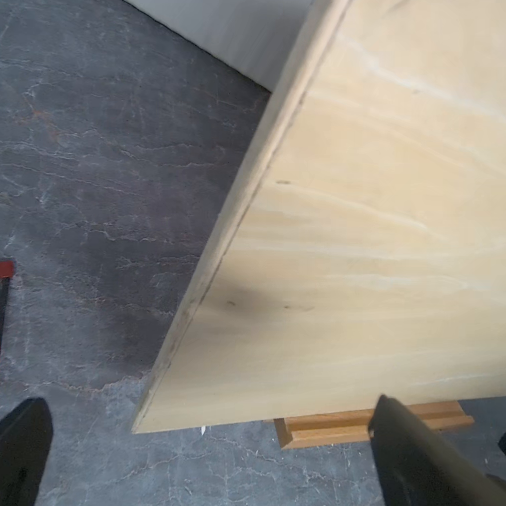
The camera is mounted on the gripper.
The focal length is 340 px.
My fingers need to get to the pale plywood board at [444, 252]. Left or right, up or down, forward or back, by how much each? Right: 3.2 inches, up: 1.1 inches, forward: 1.5 inches.
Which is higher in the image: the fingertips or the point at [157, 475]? The fingertips.
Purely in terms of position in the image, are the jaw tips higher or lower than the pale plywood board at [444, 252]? Lower.
